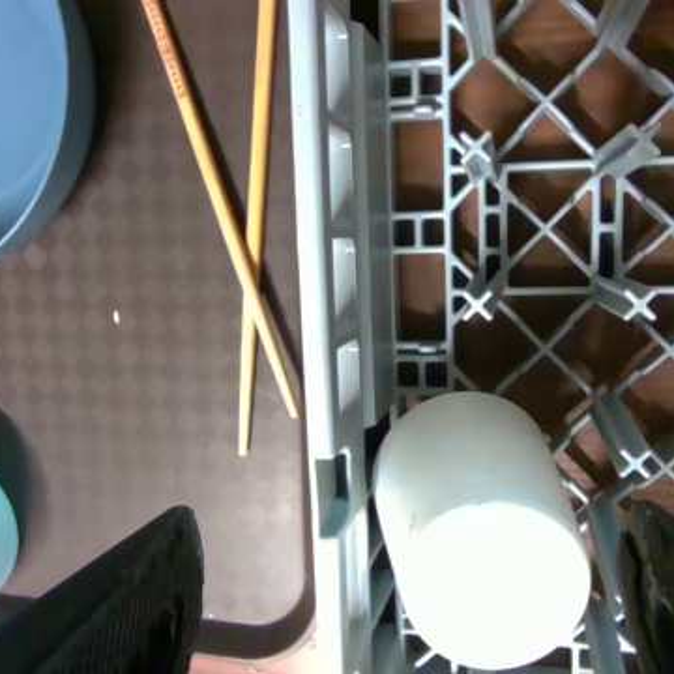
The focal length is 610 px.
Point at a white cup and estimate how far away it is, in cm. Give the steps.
Pixel: (474, 513)
Edge pixels: (390, 558), (568, 504)
Apparent size = sqrt((568 - 390)^2 + (558 - 504)^2) = 186 px
Real size ≈ 5.8 cm
Depth = focal length * real size / apparent size = 610 * 5.8 / 186 = 19.0 cm
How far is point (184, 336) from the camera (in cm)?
32.3
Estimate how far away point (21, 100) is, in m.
0.319
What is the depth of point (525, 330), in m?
0.274
